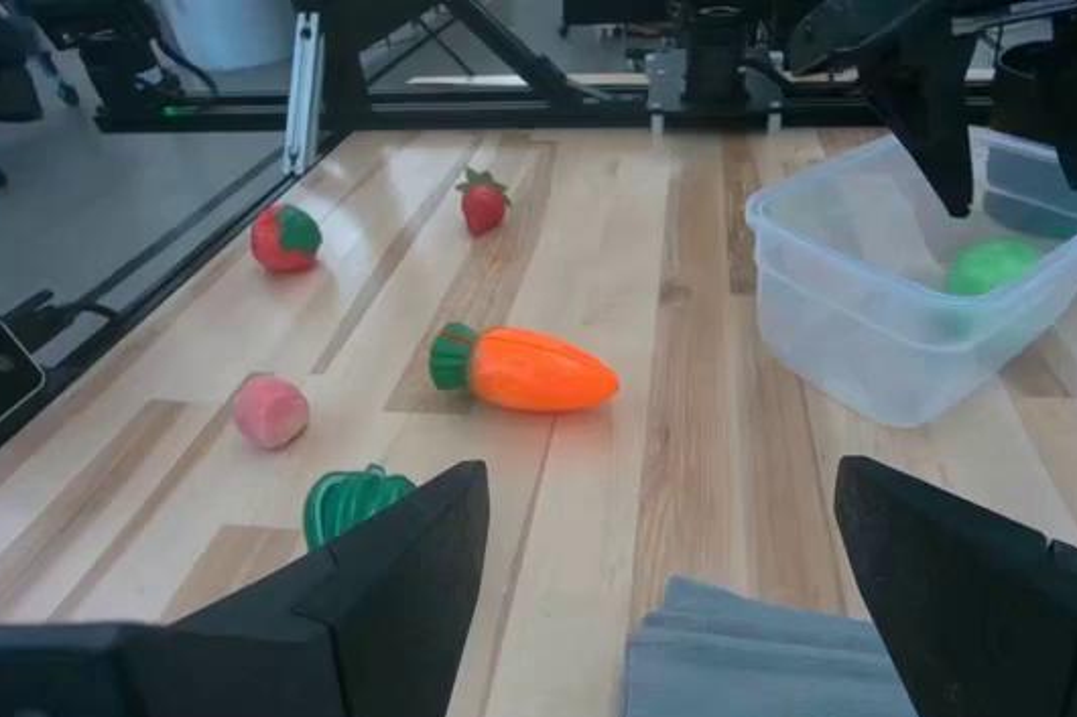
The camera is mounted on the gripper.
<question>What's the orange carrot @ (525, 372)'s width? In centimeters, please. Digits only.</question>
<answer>3.7</answer>
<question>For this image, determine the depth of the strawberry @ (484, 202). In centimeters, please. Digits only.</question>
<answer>46.3</answer>
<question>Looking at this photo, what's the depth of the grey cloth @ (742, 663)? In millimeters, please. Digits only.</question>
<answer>214</answer>
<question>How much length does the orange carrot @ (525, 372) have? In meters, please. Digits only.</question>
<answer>0.090</answer>
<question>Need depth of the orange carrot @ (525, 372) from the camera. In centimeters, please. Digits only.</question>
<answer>30.8</answer>
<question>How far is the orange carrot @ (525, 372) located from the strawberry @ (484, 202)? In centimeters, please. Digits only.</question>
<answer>20.0</answer>
